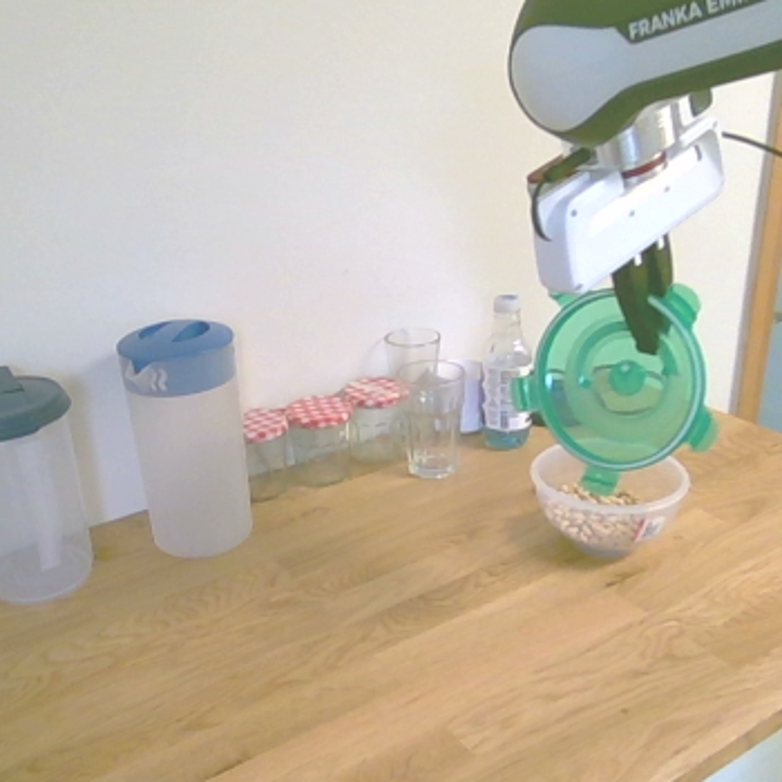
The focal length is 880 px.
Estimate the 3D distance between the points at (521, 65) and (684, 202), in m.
0.250
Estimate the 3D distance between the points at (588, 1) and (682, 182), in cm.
26.1
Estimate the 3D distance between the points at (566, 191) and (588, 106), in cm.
13.8
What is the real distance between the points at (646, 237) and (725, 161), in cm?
10.3
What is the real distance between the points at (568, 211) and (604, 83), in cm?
15.4
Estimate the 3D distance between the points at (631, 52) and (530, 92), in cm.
7.4
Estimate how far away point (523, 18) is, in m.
0.534
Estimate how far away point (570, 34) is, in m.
0.502
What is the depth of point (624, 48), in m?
0.481
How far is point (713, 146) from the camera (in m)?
0.717
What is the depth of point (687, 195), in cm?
71.4
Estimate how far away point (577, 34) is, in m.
0.499
